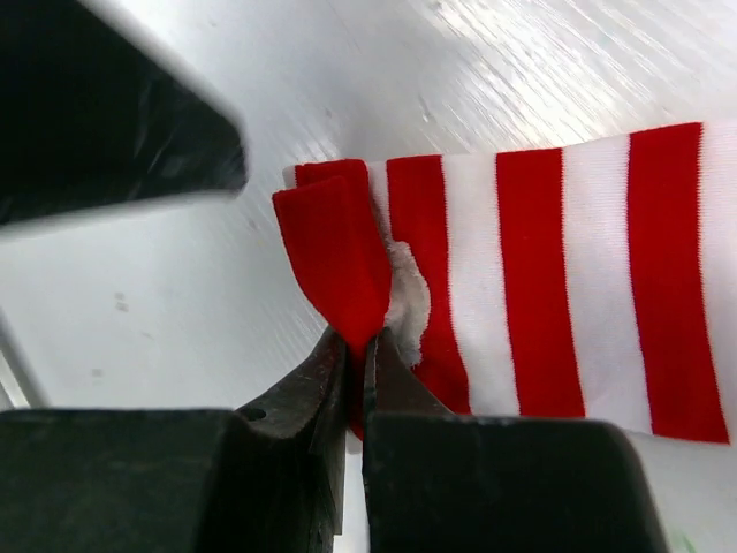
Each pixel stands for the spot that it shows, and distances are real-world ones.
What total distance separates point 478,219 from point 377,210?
0.031 m

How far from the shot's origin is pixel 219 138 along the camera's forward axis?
7.4cm

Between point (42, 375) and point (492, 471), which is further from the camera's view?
point (42, 375)

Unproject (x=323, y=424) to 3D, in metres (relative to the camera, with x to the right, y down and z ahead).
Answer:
(-0.008, 0.022, 0.066)

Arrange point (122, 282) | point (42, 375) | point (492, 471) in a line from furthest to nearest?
point (42, 375), point (122, 282), point (492, 471)

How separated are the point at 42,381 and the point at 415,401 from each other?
24.8cm

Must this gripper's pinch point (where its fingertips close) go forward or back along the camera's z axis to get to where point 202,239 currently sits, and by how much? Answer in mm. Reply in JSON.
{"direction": "forward", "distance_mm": 35}

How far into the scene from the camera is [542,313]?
12.7 centimetres

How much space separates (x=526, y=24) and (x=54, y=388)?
0.273 m

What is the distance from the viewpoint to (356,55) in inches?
5.86

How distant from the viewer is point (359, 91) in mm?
150

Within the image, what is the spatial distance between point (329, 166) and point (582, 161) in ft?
0.238

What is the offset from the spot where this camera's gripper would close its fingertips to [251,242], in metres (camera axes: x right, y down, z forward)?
(-0.043, -0.031, 0.024)

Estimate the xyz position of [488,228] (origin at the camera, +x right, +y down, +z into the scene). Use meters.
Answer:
(0.032, -0.013, 0.131)

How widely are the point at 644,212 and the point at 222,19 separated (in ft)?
0.527

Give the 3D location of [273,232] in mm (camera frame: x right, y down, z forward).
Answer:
(-39, -16, 169)

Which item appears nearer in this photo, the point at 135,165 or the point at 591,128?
the point at 135,165

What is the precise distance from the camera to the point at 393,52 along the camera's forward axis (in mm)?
144

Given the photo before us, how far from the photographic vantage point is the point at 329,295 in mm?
129

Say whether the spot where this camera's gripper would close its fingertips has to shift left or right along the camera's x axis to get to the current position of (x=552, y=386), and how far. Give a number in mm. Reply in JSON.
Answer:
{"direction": "right", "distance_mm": 55}

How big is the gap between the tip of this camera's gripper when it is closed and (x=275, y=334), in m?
0.041

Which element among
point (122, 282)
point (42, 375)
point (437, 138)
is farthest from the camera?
point (42, 375)

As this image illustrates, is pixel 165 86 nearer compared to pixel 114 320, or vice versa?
pixel 165 86

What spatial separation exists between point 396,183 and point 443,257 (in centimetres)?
2.7

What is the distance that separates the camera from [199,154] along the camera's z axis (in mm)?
72

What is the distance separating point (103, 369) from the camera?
0.218 metres

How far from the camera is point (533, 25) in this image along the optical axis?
4.97 inches
